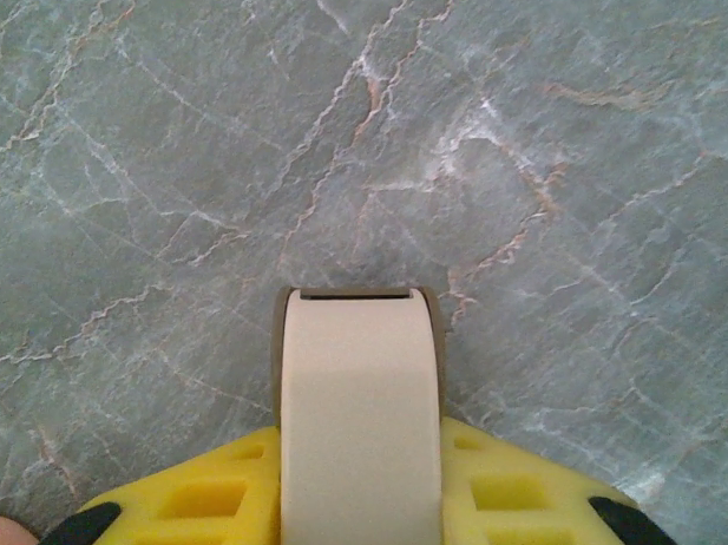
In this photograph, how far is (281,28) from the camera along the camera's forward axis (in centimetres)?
11.6

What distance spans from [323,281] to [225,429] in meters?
0.044

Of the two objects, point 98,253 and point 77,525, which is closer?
point 77,525

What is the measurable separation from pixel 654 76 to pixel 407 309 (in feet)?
0.310

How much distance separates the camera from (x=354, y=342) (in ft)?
0.210

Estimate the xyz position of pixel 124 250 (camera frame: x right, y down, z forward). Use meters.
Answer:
(-0.060, -0.005, 0.116)

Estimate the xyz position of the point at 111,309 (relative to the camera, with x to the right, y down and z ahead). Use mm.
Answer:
(-63, 9, 115)

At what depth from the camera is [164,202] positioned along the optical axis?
11.6 cm

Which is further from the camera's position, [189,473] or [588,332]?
[588,332]

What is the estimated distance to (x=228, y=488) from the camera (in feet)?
0.233

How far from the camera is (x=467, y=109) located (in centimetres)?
11.4

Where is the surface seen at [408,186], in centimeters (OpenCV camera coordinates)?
(1.1, -2.1, 11.4)

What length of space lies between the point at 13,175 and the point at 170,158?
0.041 m

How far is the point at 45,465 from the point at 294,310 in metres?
0.093

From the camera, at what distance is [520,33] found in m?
0.114

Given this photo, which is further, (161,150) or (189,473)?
(161,150)

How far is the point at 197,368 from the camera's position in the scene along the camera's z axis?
11.4cm

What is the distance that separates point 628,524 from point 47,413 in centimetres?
12.6

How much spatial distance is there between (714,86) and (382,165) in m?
0.082

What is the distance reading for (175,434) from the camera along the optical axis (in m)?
0.113

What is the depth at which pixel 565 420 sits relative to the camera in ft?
0.363
